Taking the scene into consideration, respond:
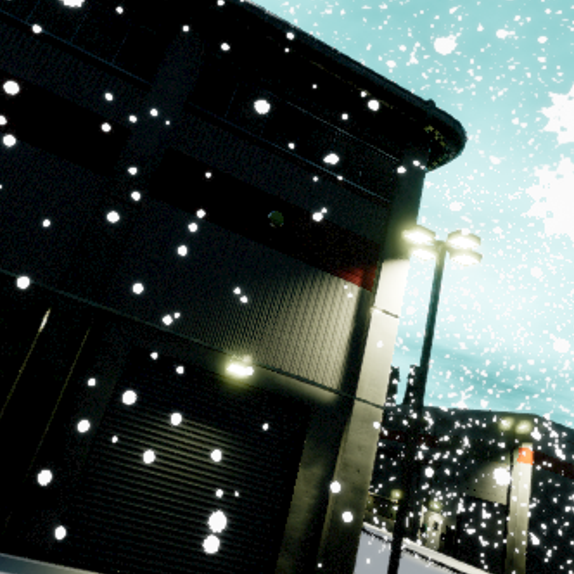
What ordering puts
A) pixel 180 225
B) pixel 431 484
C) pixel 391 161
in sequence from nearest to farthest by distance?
pixel 180 225
pixel 391 161
pixel 431 484

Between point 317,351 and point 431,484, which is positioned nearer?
point 317,351

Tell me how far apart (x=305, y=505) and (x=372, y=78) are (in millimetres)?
11754

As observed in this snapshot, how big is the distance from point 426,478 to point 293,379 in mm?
41490

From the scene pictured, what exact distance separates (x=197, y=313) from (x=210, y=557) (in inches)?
213

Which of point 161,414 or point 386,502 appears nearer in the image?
point 161,414

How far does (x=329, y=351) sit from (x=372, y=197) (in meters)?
4.90

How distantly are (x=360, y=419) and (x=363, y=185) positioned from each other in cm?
674

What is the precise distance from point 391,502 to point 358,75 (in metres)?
48.2

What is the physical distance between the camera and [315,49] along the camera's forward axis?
49.9 feet

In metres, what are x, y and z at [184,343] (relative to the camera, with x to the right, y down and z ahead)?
(-2.51, 1.23, 13.90)

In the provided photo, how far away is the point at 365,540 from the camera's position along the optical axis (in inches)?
1656

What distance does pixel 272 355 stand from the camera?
14.9 metres

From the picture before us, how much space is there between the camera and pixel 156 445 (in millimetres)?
13702

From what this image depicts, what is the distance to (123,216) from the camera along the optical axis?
1337cm

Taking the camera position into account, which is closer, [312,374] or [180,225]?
[180,225]

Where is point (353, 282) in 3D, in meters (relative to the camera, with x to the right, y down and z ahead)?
(1.91, -0.25, 16.24)

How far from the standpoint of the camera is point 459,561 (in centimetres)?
4682

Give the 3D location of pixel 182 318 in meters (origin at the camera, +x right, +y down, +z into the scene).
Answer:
(-2.58, 0.66, 13.95)

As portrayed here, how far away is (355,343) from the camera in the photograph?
630 inches

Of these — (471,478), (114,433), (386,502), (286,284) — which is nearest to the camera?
(114,433)

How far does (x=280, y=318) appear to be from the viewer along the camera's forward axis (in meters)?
15.1

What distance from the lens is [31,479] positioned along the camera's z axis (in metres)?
12.2
